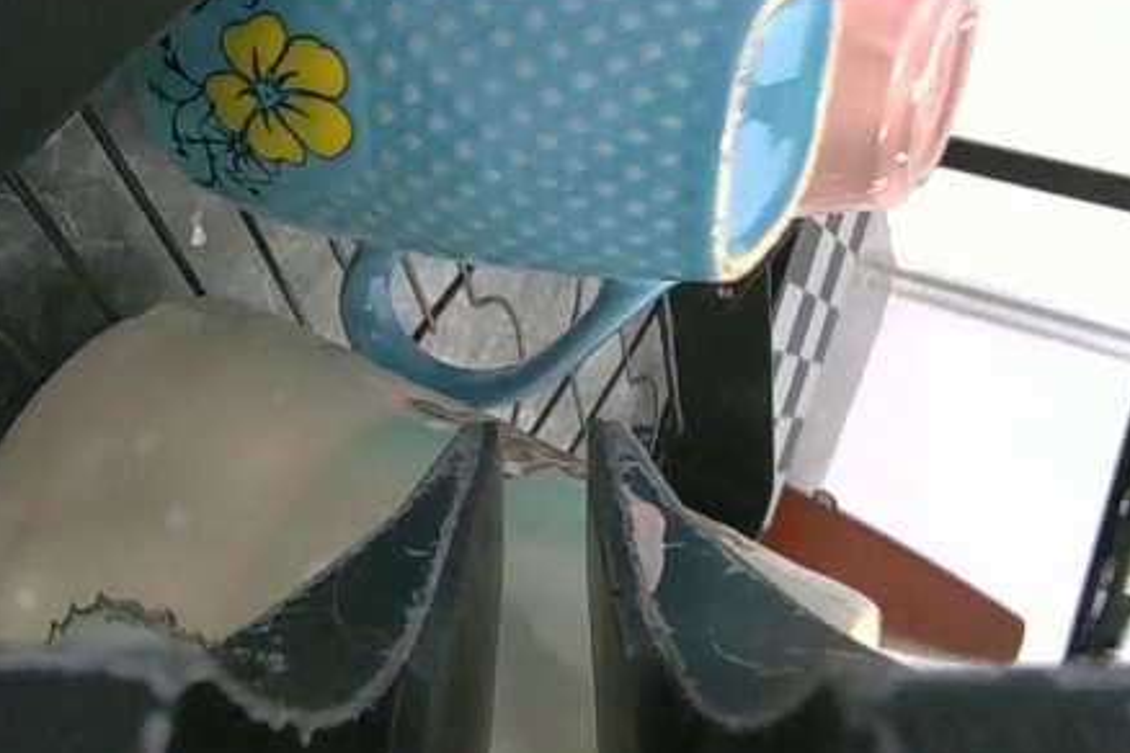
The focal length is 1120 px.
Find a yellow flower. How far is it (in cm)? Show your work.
Location: (282, 91)
Opposite edges: (227, 60), (350, 136)
Apparent size = sqrt((350 - 227)**2 + (136 - 60)**2) = 145 px
True size ~ 2.4 cm
Distance from the camera = focal length * true size / apparent size = 1120 * 2.4 / 145 = 18.5 cm
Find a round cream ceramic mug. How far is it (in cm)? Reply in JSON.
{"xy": [166, 501], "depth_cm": 17.7}
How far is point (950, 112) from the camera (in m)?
0.253
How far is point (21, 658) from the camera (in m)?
0.035
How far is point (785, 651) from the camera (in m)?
0.074
